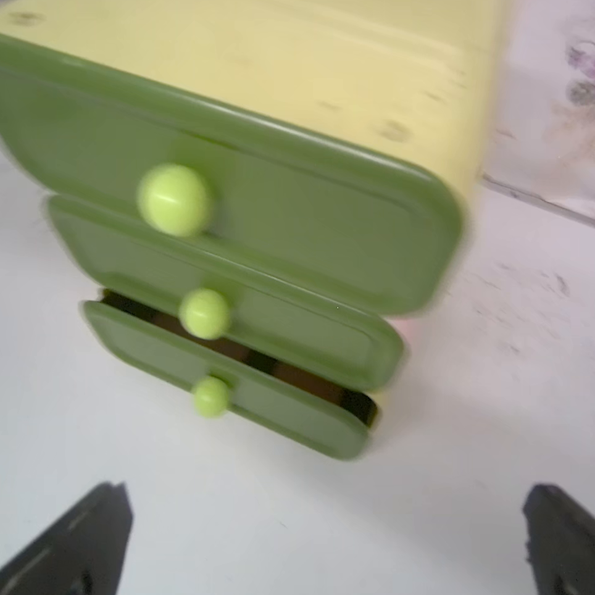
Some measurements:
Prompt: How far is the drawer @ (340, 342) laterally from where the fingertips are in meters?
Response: Right by 0.011 m

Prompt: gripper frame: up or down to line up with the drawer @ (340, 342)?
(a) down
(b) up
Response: (a)

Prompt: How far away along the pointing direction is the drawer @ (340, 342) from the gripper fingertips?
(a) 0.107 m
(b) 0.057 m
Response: (a)

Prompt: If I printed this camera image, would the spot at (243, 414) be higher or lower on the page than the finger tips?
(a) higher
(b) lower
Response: (a)

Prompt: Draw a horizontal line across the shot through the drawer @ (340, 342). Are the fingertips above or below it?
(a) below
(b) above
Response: (a)

